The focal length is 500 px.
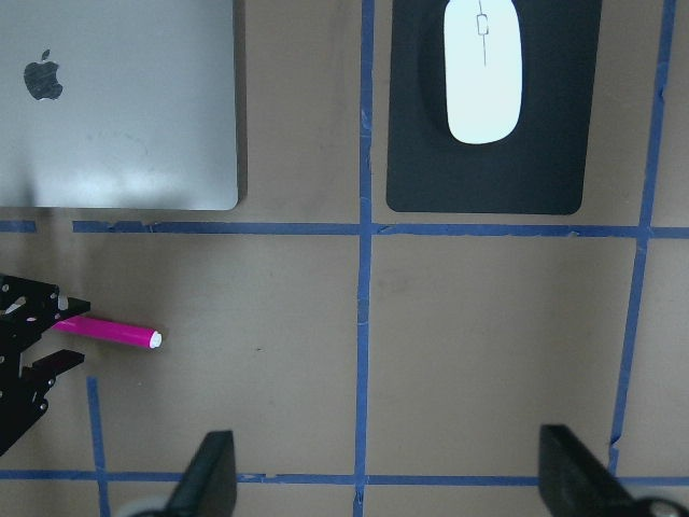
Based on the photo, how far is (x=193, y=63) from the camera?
15.50 inches

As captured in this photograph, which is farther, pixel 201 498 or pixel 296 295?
pixel 296 295

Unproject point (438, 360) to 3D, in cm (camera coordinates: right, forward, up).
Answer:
(8.3, 45.2, -9.2)

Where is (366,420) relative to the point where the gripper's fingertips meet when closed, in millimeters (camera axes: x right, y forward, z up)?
(7, 304, -92)

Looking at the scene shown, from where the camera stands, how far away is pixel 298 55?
15.71 inches

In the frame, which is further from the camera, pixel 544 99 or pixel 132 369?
pixel 132 369

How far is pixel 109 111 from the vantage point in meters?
0.401

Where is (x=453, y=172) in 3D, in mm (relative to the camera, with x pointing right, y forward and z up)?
(89, 418, 71)

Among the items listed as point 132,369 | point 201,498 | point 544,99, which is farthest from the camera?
point 132,369

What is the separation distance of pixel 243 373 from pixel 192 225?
140 millimetres

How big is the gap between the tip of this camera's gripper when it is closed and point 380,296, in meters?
0.281

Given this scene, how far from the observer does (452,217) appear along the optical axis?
1.398ft

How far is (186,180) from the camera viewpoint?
0.411 m

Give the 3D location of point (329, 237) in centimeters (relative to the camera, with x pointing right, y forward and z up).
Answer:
(-1.4, 42.9, 1.8)

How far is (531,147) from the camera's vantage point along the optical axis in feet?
1.357

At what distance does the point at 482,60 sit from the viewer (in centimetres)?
37.7

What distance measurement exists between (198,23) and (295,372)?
30.1cm

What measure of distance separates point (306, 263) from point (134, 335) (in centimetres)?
16.2

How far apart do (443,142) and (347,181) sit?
85 mm

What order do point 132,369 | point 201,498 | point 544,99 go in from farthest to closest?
point 132,369, point 544,99, point 201,498

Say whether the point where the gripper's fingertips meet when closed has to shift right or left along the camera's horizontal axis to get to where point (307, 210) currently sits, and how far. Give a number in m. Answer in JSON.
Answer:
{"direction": "left", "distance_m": 0.045}

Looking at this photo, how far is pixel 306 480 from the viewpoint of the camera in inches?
18.78

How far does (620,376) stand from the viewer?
0.455 m

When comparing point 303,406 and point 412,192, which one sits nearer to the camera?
point 412,192

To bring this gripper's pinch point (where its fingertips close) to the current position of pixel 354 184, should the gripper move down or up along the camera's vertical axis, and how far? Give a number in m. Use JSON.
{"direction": "up", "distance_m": 0.120}

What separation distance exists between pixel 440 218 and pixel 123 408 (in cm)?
33.7

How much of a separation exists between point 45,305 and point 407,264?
0.282 m
